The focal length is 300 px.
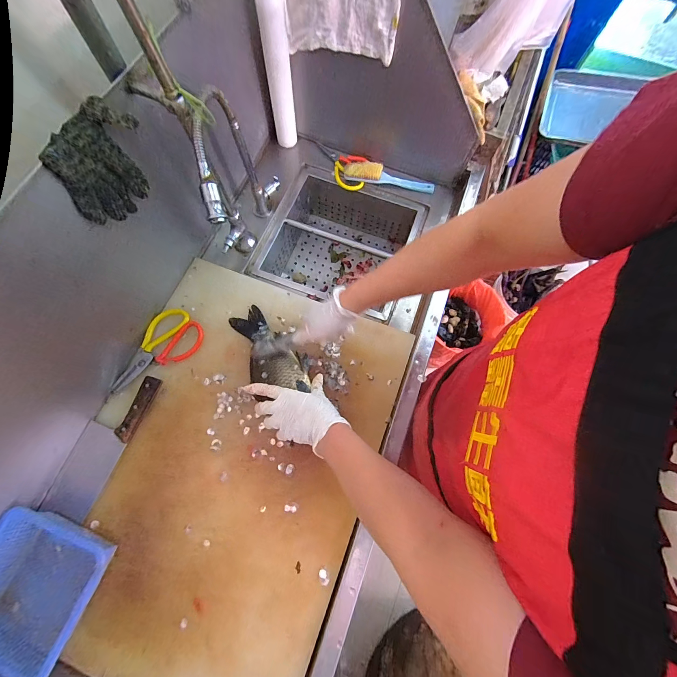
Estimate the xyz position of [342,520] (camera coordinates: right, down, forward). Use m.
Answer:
(0.006, 0.304, 0.503)

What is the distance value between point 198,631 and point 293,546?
178 millimetres

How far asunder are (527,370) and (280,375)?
1.319ft

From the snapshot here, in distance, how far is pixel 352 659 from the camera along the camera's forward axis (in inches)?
42.79

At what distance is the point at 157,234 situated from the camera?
1.903 ft

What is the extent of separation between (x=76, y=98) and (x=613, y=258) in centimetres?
76.8

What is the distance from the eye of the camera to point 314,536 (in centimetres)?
49.6

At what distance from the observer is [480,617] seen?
0.654ft

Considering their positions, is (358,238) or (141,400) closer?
(141,400)

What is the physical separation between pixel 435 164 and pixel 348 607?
0.909 metres

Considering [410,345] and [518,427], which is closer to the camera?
[518,427]

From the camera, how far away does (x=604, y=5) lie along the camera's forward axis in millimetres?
1014

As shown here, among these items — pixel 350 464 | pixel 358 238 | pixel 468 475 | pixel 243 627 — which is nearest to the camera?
pixel 468 475

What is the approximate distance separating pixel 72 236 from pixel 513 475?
2.262 ft

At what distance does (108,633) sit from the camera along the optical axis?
453 mm

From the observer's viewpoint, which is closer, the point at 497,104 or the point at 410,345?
the point at 410,345

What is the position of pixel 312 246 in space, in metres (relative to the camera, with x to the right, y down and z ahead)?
(-0.076, -0.273, 0.886)

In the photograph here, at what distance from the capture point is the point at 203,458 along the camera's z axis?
538mm

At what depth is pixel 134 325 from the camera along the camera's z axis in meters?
0.586

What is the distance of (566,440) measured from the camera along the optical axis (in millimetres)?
178

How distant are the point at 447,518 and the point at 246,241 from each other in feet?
2.098

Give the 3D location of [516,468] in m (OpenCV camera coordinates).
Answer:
(0.118, 0.086, 0.199)

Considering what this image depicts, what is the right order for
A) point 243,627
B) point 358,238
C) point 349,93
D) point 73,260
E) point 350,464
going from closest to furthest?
point 350,464 → point 243,627 → point 73,260 → point 349,93 → point 358,238
